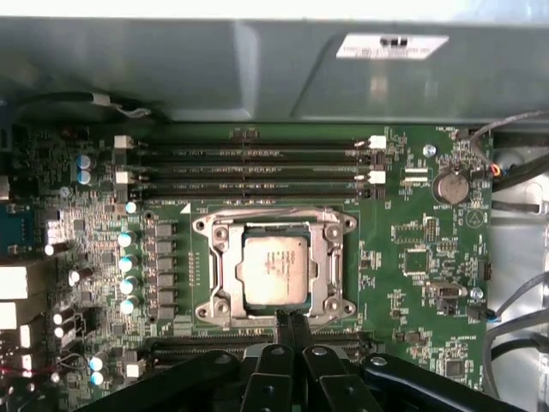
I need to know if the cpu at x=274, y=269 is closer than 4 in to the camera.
no
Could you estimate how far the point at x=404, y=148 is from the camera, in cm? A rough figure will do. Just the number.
22
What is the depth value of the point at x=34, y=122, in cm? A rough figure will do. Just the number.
17
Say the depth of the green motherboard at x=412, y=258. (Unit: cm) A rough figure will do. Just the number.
23
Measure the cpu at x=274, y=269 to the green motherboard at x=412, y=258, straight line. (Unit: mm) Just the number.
93
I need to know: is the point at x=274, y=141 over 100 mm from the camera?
yes
